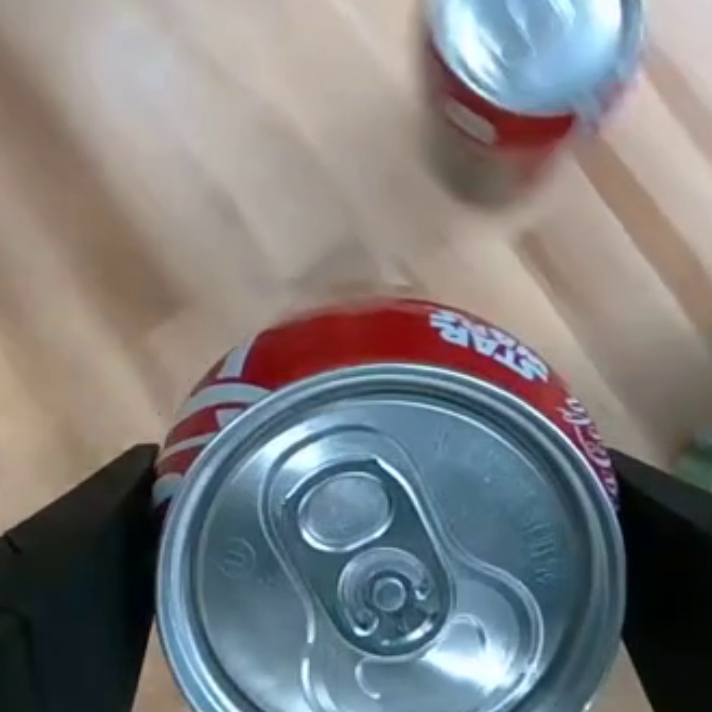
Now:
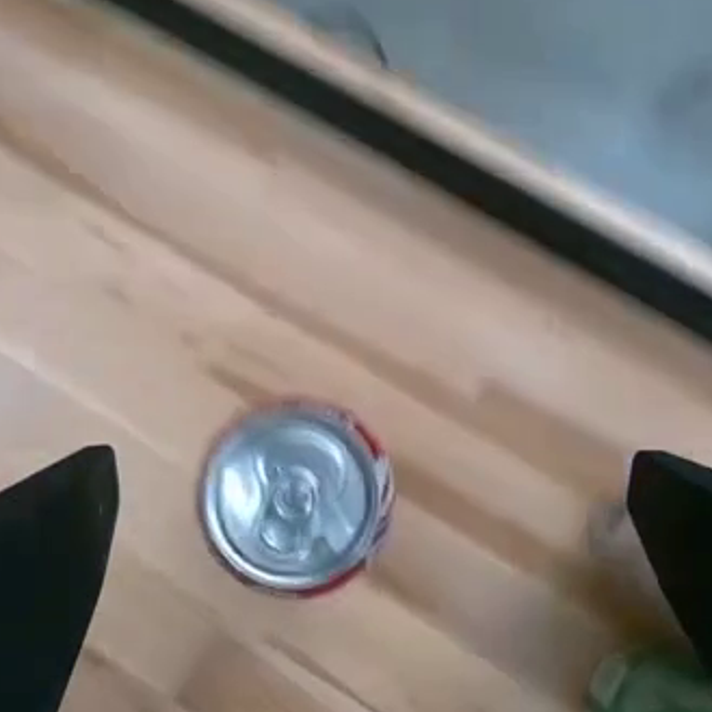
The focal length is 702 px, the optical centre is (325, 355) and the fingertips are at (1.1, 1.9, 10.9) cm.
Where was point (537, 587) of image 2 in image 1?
[686, 325]
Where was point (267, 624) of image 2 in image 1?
[401, 248]
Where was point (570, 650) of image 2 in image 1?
[685, 400]
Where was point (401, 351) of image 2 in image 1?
[663, 32]
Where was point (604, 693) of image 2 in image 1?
out of view
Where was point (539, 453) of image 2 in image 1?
out of view
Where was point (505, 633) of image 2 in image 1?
[630, 351]
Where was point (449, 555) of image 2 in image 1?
[609, 254]
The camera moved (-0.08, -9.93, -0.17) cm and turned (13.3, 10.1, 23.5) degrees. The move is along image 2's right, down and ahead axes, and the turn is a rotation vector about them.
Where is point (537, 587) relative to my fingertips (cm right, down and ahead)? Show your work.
Match in image 1: (686, 325)
Lens distortion: small
Without the rotation = (686, 325) rotated by (-13.3, -10.1, -23.5) degrees = (536, 373)
Disparity in y = 373 - 587 = -214 px
Pixels from centre = 373 - 355 = 18 px
Depth = (focal length × move down - pixels from centre × move ahead) / disparity = (702 × (-9.93) - 18 × (-0.17)) / (-214) = (-6970.86 - (-3.06)) / (-214) = -6967.8 / (-214) = 32.6 cm
Right of the camera = (x - centre x) × depth / focal length = (537 - 325) × 32.6 / 702 = 9.8 cm
Down from the camera = (y - centre y) × depth / focal length = (587 - 355) × 32.6 / 702 = 10.8 cm
Offset = (right, down, depth) - fingertips = (9.8, 10.8, 32.6) - (1.1, 1.9, 10.9) = (8.7, 8.9, 21.7) cm
If I closed now, would that point be between the fingertips? no
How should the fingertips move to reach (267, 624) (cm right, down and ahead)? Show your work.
Match in image 1: (401, 248)
Lens distortion: small
Without the rotation = (401, 248) rotated by (-13.3, -10.1, -23.5) degrees = (264, 412)
Disparity in y = 412 - 624 = -212 px
Pixels from centre = 412 - 355 = 57 px
Depth = (focal length × move down - pixels from centre × move ahead) / disparity = (702 × (-9.93) - 57 × (-0.17)) / (-212) = (-6970.86 - (-9.69)) / (-212) = -6961.17 / (-212) = 32.8 cm
Right of the camera = (x - centre x) × depth / focal length = (267 - 325) × 32.8 / 702 = -2.7 cm
Down from the camera = (y - centre y) × depth / focal length = (624 - 355) × 32.8 / 702 = 12.6 cm
Offset = (right, down, depth) - fingertips = (-2.7, 12.6, 32.8) - (1.1, 1.9, 10.9) = (-3.8, 10.7, 21.9) cm
If I closed now, would that point be between the fingertips? no
